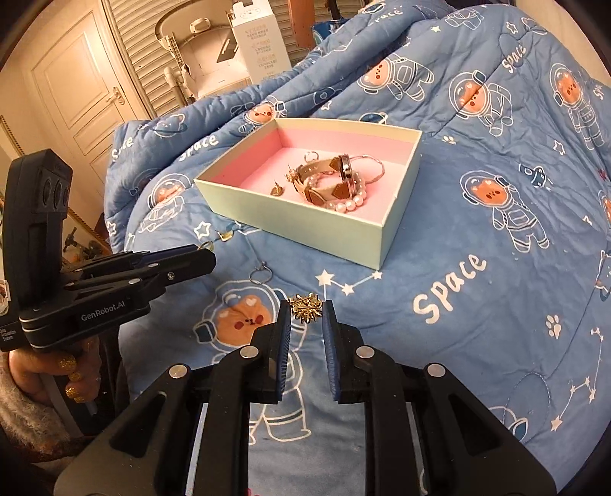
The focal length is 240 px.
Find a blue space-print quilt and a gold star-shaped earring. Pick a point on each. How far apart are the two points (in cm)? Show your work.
Blue space-print quilt: at (493, 283), depth ≈ 13.3 cm
Gold star-shaped earring: at (306, 309), depth ≈ 12.2 cm
Offset across the image ≈ 14.1 cm
Depth offset = 13.3 − 12.2 = 1.1 cm
Total distance = √(offset across the image² + depth offset²) = √(14.1² + 1.1²) = 14.1 cm
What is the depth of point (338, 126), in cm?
25.1
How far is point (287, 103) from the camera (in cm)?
32.5
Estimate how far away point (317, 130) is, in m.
0.27
